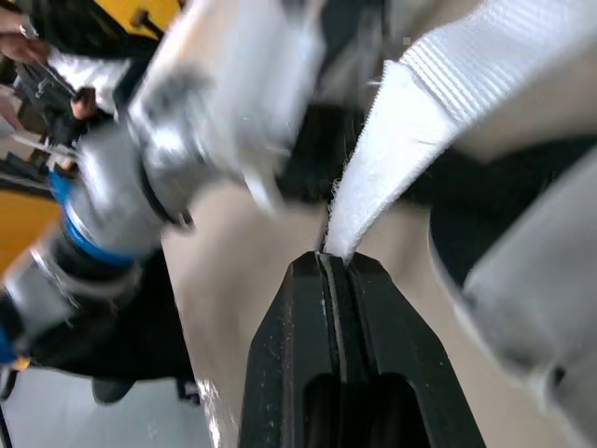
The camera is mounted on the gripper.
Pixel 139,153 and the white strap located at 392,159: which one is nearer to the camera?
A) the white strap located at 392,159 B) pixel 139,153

A

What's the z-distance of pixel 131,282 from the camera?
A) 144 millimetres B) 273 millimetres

B

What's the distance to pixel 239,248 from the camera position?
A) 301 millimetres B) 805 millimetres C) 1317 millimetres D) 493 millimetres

A

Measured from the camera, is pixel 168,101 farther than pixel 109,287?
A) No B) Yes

A

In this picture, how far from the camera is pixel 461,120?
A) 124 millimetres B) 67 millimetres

B

